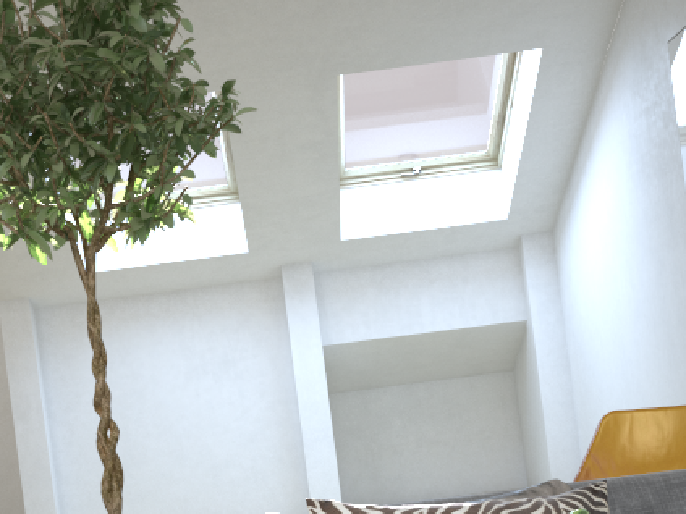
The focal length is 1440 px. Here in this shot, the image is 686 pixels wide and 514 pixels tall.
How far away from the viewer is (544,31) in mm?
7390

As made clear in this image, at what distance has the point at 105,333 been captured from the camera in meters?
9.42

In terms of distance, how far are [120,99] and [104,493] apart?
96 centimetres

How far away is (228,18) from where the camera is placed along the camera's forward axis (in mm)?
6916

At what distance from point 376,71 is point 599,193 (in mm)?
1409

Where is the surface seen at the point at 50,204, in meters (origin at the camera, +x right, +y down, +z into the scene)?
(-0.68, -0.12, 3.34)

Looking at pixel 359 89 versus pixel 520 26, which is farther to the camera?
pixel 359 89

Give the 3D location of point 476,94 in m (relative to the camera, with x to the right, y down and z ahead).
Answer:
(0.77, -0.93, 8.56)

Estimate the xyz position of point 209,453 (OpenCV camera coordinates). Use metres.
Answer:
(-0.88, 1.30, 9.37)

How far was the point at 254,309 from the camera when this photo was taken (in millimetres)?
9468

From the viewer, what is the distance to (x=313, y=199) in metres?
8.61

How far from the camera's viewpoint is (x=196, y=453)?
30.7ft

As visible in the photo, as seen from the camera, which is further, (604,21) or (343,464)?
(343,464)

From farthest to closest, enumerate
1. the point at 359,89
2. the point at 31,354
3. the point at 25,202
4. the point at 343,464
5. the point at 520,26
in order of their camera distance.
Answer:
the point at 343,464 > the point at 31,354 > the point at 359,89 > the point at 520,26 > the point at 25,202

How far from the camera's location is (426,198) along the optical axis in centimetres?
917

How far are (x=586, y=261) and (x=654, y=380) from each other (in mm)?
1355

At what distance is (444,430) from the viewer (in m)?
10.3

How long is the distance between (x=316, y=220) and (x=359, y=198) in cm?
44

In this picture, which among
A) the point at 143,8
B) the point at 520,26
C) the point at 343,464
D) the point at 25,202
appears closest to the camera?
the point at 143,8

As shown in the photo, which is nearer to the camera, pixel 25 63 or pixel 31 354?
pixel 25 63

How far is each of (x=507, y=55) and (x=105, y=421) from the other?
5.31 m

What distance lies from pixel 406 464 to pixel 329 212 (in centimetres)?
236

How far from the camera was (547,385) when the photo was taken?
9.33 meters
